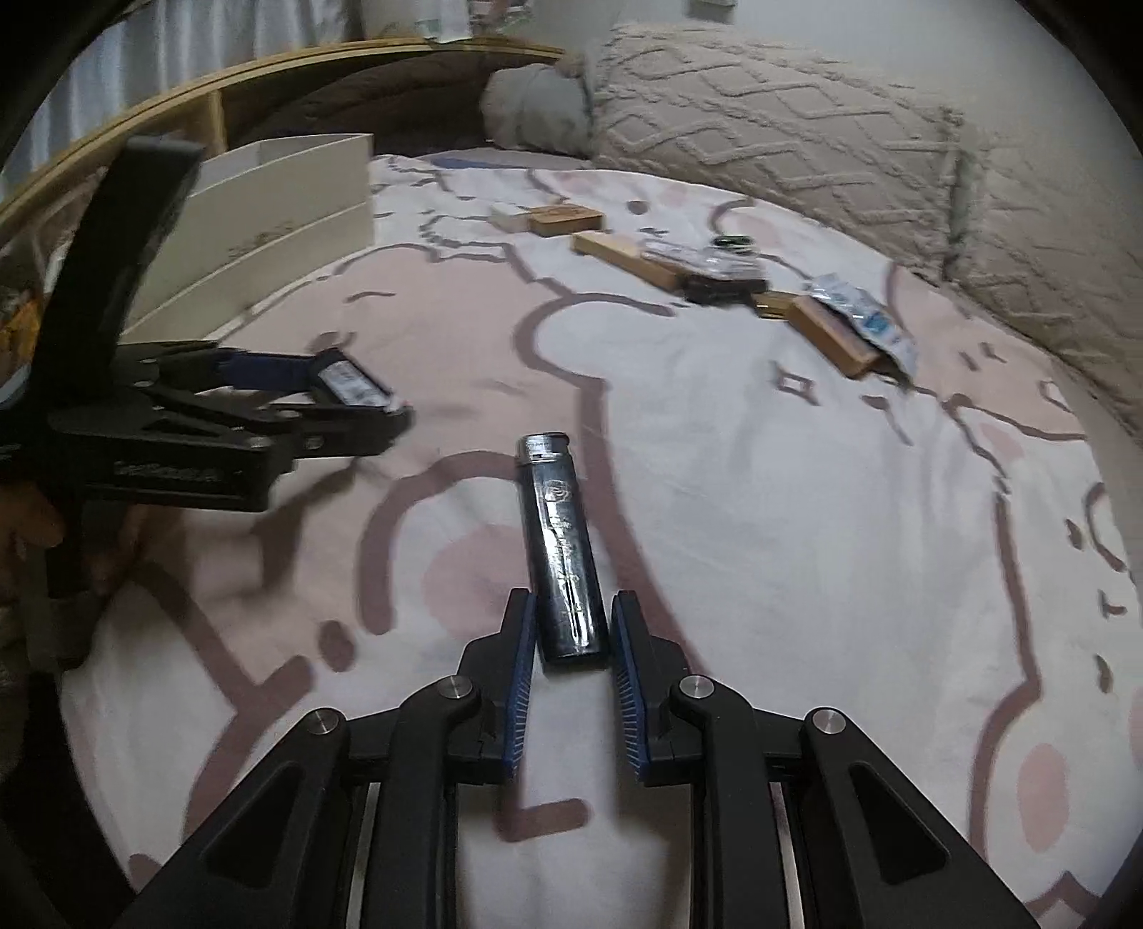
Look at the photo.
Query: Teleop here, how wide is the dark lighter near column 561, row 529 so I can set the jaws (cm)?
Result: 1.8 cm
Query: Work out how far the dark lighter near column 561, row 529 is from the camera's viewpoint. (Unit: cm)
Result: 12.8 cm
